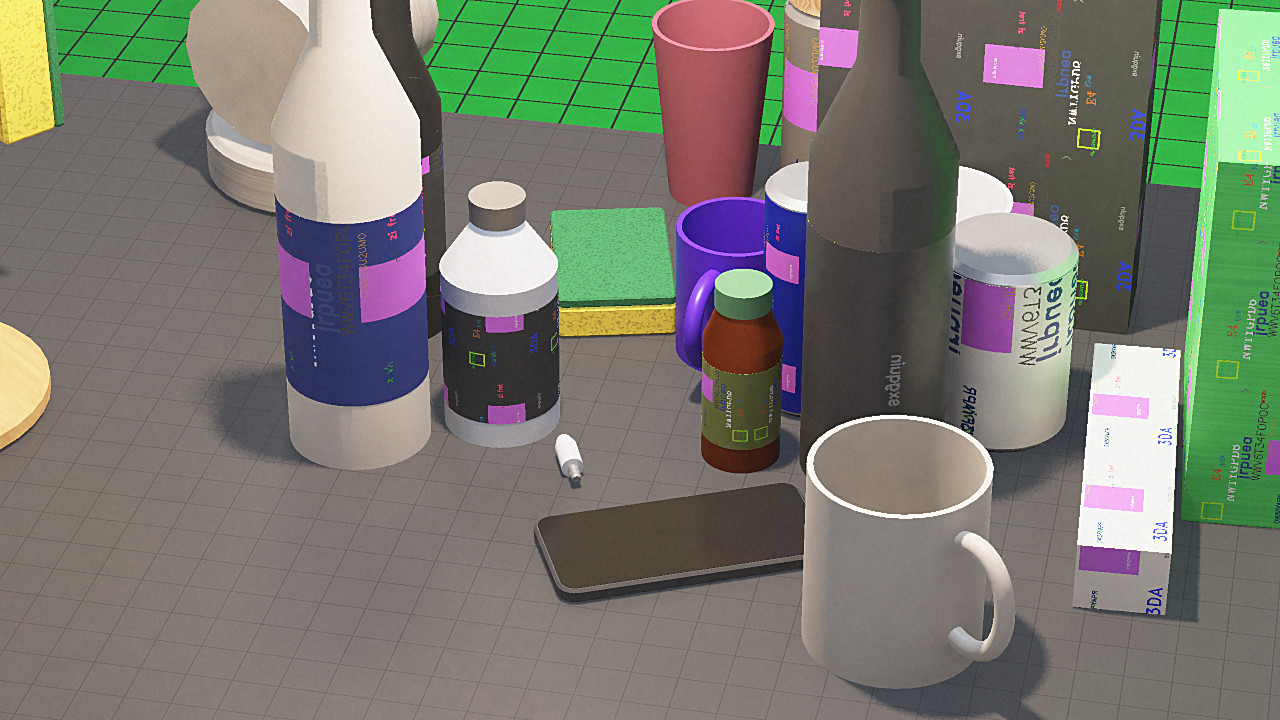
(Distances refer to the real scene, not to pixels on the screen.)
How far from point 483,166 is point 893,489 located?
495 mm

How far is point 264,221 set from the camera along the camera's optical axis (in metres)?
2.03

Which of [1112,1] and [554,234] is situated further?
[554,234]

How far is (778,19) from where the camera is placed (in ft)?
12.79

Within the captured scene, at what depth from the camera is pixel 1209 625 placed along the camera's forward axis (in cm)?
168.6

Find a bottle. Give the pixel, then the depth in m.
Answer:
[741,375], 1.767 m

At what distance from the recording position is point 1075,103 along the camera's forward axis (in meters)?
1.85

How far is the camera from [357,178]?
1710mm

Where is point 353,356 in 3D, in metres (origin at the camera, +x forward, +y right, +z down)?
(1.765, -0.149, -0.002)

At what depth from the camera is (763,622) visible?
1.69 m

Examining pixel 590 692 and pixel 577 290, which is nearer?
pixel 590 692

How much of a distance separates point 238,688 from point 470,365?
0.24 metres

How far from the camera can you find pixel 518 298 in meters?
1.77

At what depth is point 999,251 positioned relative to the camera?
178.0 centimetres

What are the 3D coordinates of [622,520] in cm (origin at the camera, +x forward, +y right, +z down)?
(174.8, -0.9, 8.2)

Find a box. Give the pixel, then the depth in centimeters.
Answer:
(1128,481), 172.4 centimeters

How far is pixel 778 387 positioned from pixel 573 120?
6.330 ft

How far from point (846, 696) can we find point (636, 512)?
0.578 ft

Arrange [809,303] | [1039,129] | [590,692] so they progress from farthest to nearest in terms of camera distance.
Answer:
1. [1039,129]
2. [809,303]
3. [590,692]
